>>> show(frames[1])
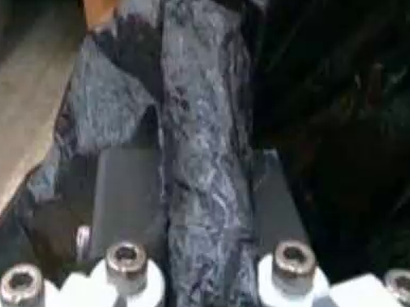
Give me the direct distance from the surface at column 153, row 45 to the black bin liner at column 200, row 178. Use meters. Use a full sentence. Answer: In the real scene, the surface at column 153, row 45 and the black bin liner at column 200, row 178 are separated by 0.035 meters, point to point.
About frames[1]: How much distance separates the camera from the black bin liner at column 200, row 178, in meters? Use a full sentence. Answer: The black bin liner at column 200, row 178 lies at roughly 0.107 meters from the camera.
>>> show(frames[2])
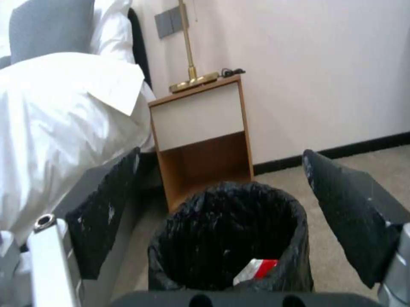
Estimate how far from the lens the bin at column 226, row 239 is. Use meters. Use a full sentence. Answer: Measured from the camera, the bin at column 226, row 239 is 0.439 meters away.
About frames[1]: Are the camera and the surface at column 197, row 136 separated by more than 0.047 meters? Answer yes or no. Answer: yes
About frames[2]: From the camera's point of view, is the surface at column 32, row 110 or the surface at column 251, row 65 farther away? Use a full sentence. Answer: Between the surface at column 32, row 110 and the surface at column 251, row 65, the one that lies farther from the camera is the surface at column 251, row 65.
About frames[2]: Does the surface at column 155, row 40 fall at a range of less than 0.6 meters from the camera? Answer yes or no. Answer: no
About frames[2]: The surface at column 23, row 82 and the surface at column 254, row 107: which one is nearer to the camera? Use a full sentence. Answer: Of the two, the surface at column 23, row 82 and the surface at column 254, row 107, the one nearest the camera is the surface at column 23, row 82.
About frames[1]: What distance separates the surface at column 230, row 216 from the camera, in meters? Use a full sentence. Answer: The camera sees the surface at column 230, row 216 at a depth of 0.104 meters.
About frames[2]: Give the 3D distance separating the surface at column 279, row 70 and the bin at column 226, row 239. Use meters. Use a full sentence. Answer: The vector from the surface at column 279, row 70 to the bin at column 226, row 239 has a length of 0.820 meters.
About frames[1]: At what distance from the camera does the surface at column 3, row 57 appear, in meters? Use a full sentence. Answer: The image puts the surface at column 3, row 57 at a depth of 0.958 meters.
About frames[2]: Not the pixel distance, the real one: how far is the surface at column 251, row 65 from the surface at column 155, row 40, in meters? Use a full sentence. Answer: The Euclidean distance from the surface at column 251, row 65 to the surface at column 155, row 40 measures 0.515 meters.
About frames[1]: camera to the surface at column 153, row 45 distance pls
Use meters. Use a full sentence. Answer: The depth of the surface at column 153, row 45 is 0.129 meters.
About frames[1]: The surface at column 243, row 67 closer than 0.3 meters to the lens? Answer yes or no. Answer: yes
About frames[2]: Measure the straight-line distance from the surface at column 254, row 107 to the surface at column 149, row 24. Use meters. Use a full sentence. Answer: Measured in 3D, the distance from the surface at column 254, row 107 to the surface at column 149, row 24 is 0.641 meters.
